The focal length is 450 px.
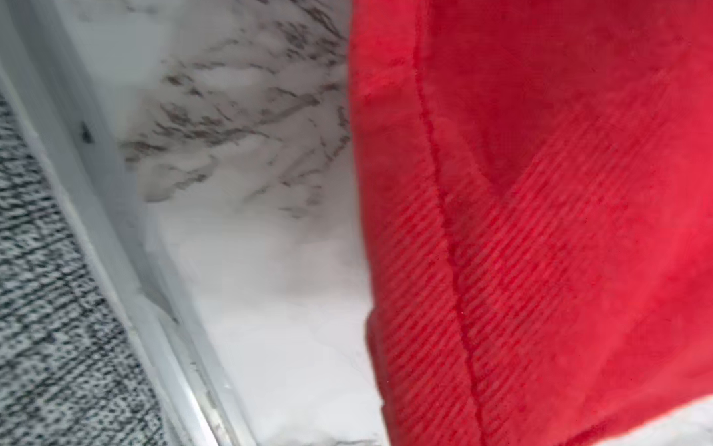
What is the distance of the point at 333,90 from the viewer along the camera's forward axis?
0.455ft

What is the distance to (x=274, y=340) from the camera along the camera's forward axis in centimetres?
16.0

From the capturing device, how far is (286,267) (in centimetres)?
15.3

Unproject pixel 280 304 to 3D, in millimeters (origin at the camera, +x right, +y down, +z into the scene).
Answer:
(-23, 26, 157)

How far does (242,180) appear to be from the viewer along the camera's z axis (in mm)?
148

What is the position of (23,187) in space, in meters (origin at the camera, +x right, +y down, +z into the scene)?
(-0.123, -0.012, 0.204)

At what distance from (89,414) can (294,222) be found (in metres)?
0.121

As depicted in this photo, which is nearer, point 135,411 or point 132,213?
point 132,213

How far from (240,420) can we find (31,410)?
7.0 centimetres

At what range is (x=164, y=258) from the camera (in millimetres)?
157

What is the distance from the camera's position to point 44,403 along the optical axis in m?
0.185

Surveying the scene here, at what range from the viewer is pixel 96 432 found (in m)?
0.201

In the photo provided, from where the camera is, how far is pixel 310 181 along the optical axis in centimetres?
14.6

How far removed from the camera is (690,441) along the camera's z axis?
0.154 m

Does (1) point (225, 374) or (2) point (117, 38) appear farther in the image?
(1) point (225, 374)

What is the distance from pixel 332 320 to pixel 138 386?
120 millimetres

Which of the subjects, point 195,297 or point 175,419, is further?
point 175,419

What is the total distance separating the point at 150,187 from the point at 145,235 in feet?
0.049

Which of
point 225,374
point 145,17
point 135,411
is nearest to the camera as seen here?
point 145,17

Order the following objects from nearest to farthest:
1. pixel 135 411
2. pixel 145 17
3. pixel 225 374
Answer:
pixel 145 17 < pixel 225 374 < pixel 135 411

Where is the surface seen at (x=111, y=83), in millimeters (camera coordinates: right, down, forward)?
(-66, -36, 146)

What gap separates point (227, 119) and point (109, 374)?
131 mm
